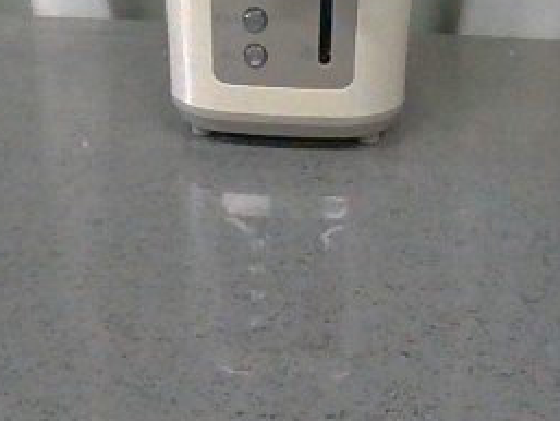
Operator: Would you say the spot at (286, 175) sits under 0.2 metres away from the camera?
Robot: No
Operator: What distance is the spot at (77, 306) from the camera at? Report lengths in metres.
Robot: Around 0.403 metres
